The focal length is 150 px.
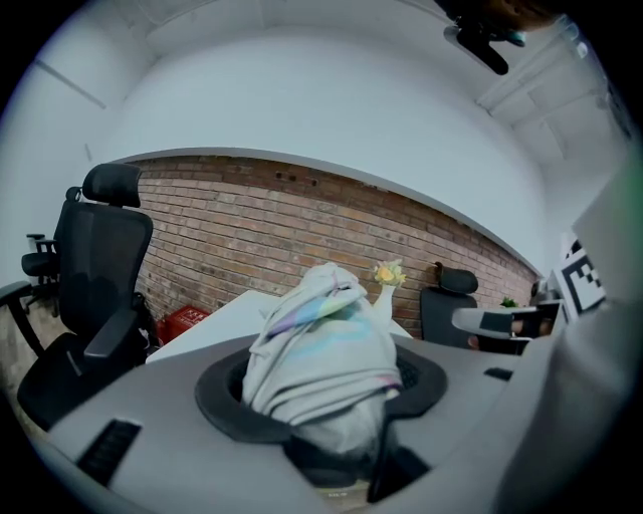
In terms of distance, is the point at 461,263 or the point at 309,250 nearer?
the point at 309,250

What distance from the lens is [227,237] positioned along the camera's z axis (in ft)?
2.44

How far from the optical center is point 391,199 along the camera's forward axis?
30.90 inches

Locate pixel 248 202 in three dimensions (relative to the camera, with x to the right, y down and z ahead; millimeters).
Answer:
(-394, -294, 743)

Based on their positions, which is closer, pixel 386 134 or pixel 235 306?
pixel 235 306

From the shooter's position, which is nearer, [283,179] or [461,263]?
[283,179]

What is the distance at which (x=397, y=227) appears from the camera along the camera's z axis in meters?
0.79

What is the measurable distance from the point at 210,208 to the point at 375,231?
0.93 metres

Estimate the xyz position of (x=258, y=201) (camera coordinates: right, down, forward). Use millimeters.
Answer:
(-337, -296, 745)

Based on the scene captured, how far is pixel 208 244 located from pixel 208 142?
0.56 metres

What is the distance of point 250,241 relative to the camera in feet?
2.46

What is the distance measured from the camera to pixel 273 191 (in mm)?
748

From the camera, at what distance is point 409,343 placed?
79 millimetres

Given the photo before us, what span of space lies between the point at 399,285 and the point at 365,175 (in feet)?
1.81

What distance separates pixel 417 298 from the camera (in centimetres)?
82.2

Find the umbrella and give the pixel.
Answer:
(323, 345)

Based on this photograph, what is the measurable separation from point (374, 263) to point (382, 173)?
18.11 inches

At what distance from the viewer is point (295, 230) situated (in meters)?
0.76
